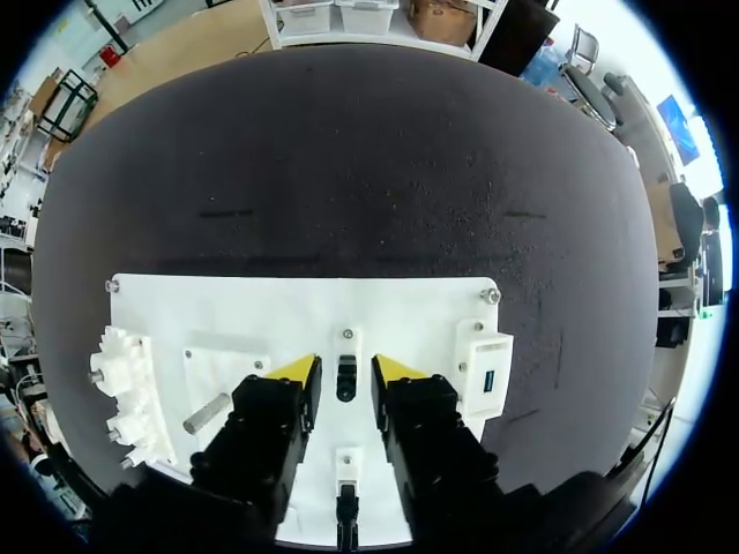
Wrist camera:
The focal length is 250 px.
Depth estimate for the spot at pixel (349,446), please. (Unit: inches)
4.8 in, roughly.
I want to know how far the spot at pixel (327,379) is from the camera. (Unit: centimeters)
It's roughly 12.7 cm from the lens.
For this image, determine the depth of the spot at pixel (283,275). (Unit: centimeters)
I'd say 13.8 cm.
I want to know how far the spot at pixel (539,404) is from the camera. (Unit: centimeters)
I'd say 13.4 cm.
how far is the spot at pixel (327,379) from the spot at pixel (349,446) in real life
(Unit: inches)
My estimate is 2.0 in.
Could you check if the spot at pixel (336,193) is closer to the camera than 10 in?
Yep
